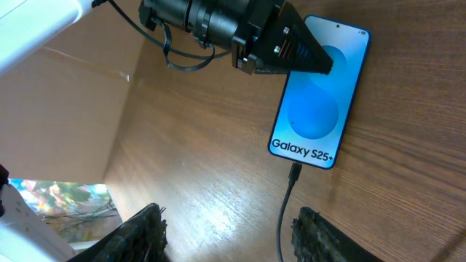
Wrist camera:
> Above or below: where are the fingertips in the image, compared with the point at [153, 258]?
The fingertips appear above the point at [153, 258] in the image.
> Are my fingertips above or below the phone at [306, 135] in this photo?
The fingertips appear below the phone at [306, 135] in the photo.
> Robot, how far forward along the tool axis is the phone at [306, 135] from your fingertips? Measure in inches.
Counting only the direction the gripper points, the phone at [306, 135] is ahead of the jaw tips by 6.2in.
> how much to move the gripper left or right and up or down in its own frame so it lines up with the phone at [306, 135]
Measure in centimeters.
In the gripper's frame, pointing the fingers straight at the phone at [306, 135] calls for a shift of 8.1cm to the right and 4.0cm down.
